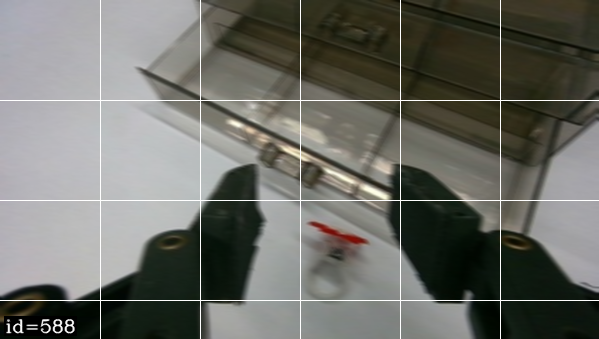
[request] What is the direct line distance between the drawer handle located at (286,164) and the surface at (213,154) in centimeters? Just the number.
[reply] 5.1
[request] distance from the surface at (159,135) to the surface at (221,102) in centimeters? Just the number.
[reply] 4.6
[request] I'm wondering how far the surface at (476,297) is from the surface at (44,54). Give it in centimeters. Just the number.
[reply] 32.9
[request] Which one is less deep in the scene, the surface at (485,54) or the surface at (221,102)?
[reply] surface at (485,54)
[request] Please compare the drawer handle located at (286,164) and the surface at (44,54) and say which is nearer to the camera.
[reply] drawer handle located at (286,164)
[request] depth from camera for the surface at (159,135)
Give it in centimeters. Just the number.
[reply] 19.9
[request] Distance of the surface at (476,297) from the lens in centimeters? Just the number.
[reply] 6.7
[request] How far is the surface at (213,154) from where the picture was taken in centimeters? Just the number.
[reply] 18.9
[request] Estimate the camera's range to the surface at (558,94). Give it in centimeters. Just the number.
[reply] 13.3
